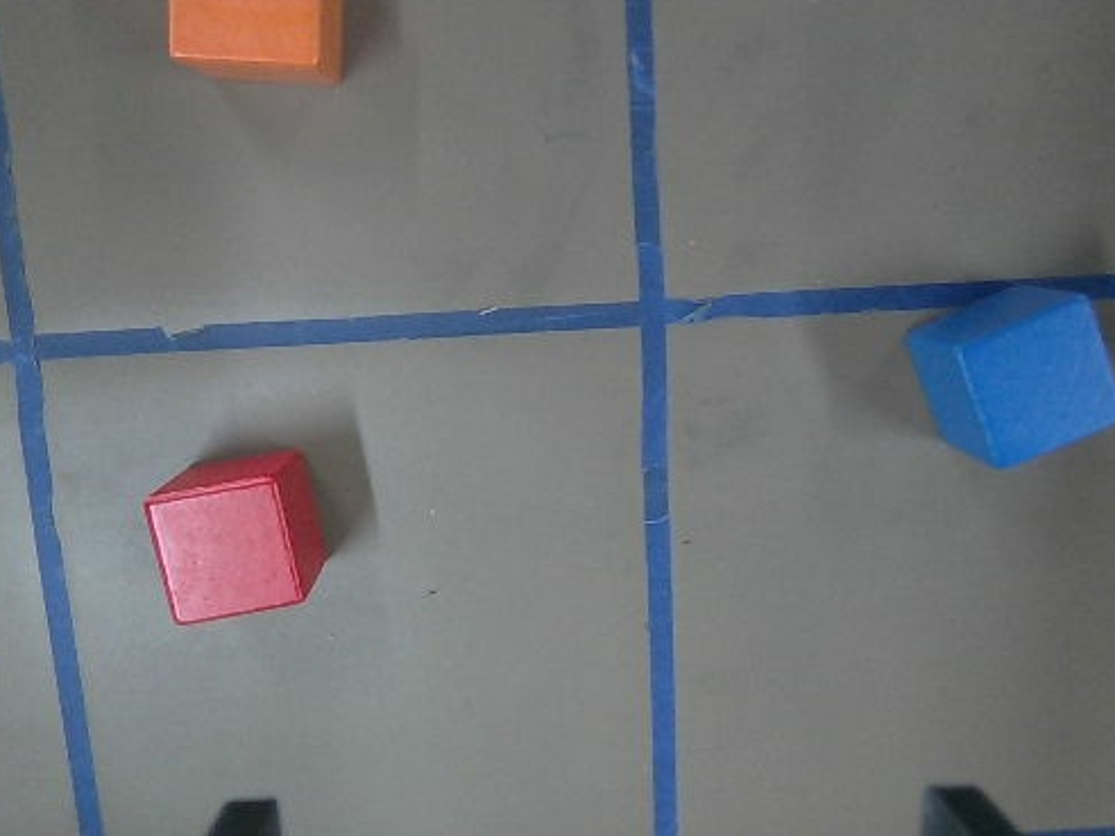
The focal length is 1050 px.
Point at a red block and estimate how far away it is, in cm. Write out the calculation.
Position in the image: (232, 522)
Endpoints: (156, 553), (318, 519)
Span in pixels = √((318 - 156)² + (553 - 519)²) = 166 px
Physical span ≈ 6.2 cm
Depth = focal length · physical span / span in pixels = 1050 · 6.2 / 166 = 39.2 cm
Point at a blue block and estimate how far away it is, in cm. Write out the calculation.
Position in the image: (1018, 379)
Endpoints: (931, 410), (1100, 340)
Span in pixels = √((1100 - 931)² + (410 - 340)²) = 183 px
Physical span ≈ 6.4 cm
Depth = focal length · physical span / span in pixels = 1050 · 6.4 / 183 = 36.7 cm
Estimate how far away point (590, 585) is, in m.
0.43
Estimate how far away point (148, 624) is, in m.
0.43
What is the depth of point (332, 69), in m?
0.37
